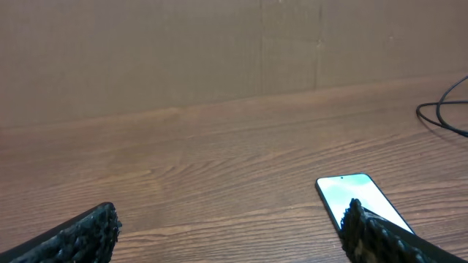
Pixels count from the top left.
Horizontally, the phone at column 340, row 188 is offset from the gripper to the right.
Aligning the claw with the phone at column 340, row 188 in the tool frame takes 5.6 inches to the right and 5.3 inches down.
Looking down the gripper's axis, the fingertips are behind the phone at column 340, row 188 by 7.0 inches.
